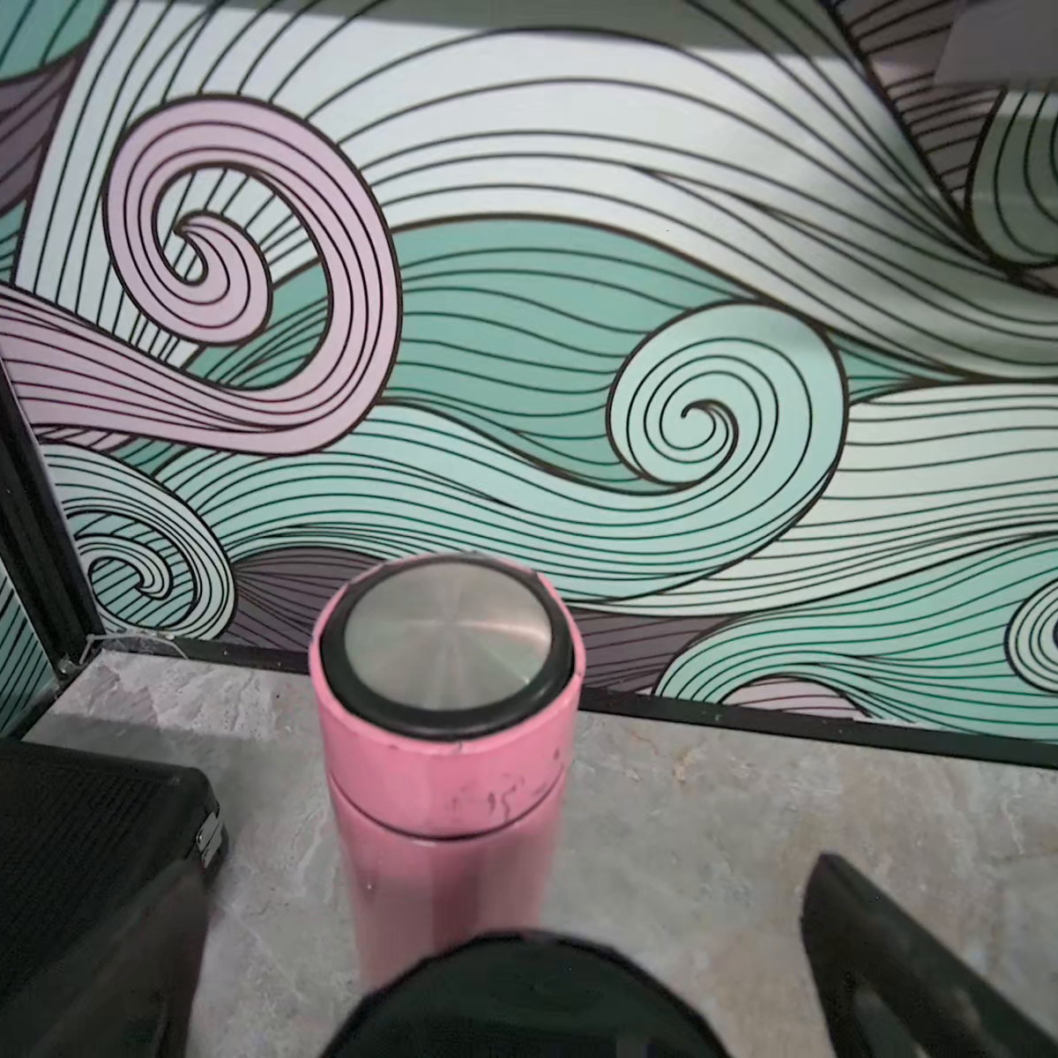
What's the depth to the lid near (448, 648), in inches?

It's 5.4 in away.

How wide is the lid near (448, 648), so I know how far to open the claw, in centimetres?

Something like 5.7 cm.

